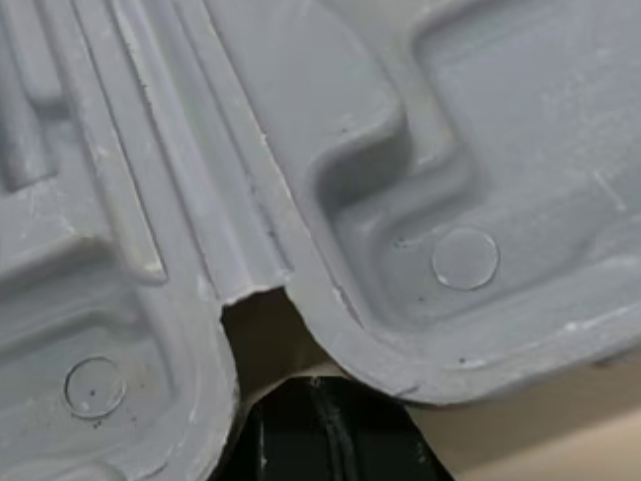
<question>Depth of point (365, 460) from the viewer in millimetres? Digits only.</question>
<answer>70</answer>
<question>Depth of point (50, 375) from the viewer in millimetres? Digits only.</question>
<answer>98</answer>
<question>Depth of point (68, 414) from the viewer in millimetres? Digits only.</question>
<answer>96</answer>
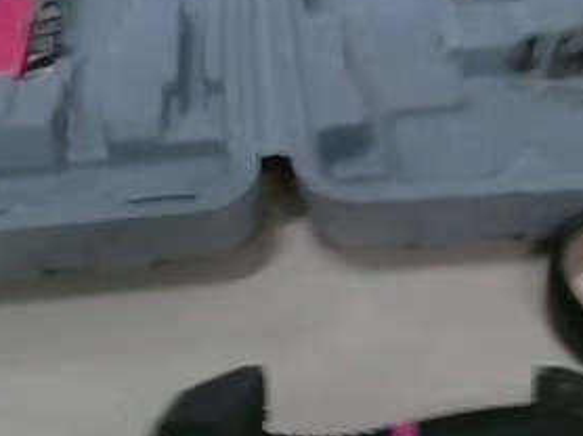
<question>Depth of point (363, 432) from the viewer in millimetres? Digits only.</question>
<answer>148</answer>
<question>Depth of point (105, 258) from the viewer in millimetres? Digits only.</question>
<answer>190</answer>
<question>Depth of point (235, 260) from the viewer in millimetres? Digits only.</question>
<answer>200</answer>
